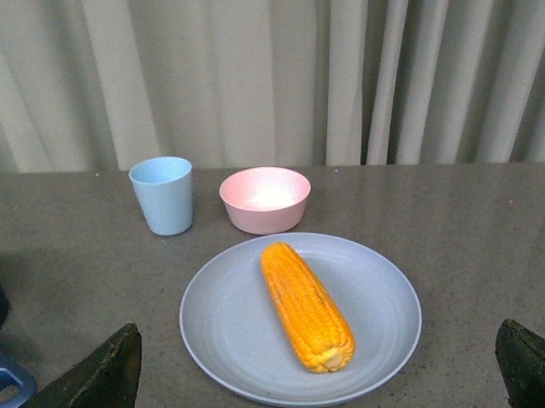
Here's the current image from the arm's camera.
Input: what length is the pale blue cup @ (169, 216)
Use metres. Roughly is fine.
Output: 0.10 metres.
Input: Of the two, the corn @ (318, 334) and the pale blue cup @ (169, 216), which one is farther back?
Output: The pale blue cup.
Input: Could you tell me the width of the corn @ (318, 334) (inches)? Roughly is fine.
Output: 2 inches.
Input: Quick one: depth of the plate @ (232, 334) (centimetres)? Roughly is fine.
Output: 40 centimetres.
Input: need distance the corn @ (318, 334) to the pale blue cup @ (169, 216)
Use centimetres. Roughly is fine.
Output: 27 centimetres.
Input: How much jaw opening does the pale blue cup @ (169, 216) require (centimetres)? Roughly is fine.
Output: 7 centimetres.
